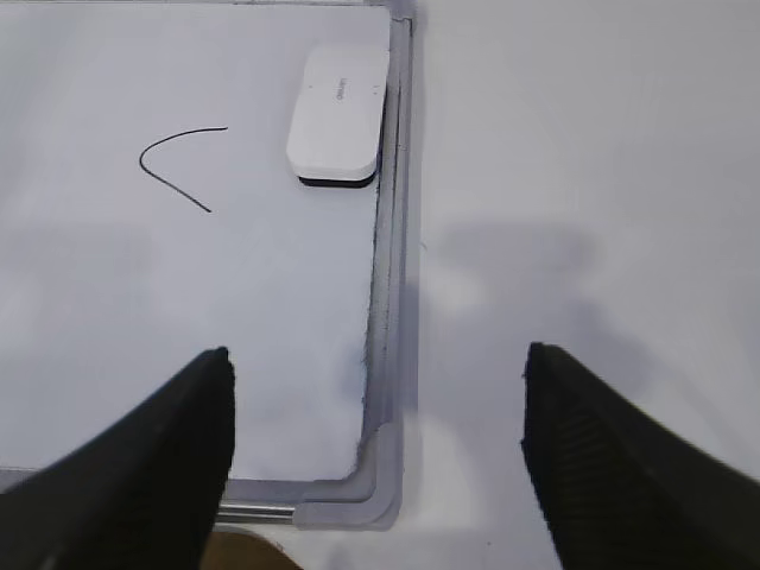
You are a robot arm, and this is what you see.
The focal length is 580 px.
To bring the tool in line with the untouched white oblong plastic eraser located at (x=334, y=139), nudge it left.
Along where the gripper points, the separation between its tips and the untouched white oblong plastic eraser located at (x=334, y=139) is 297 mm.
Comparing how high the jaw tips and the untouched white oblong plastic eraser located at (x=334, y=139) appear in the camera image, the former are lower.
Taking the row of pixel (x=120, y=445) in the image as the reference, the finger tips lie above it.
